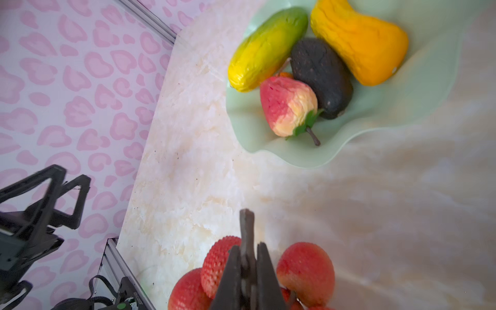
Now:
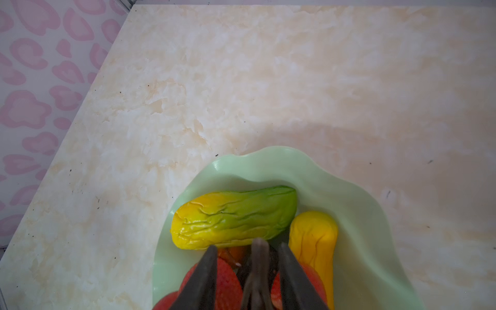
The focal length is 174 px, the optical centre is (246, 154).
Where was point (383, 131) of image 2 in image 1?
out of view
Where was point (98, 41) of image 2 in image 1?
[159, 71]
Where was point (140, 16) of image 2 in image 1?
[182, 36]
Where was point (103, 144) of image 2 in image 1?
[174, 119]
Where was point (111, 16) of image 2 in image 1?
[164, 52]
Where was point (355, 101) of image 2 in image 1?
out of view
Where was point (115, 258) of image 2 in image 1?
[197, 179]
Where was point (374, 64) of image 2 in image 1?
out of view
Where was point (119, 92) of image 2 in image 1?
[178, 84]
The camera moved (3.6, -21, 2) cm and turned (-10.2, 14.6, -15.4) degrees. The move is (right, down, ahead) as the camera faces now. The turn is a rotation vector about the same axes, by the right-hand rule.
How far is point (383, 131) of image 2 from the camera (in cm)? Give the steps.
In image 1: out of view, so can't triangulate
Estimated depth ≈ 19.1 cm
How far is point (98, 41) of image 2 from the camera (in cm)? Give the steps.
In image 1: (159, 71)
Lens distortion: small, but non-square pixels can throw off triangulation
Estimated depth ≈ 49.6 cm
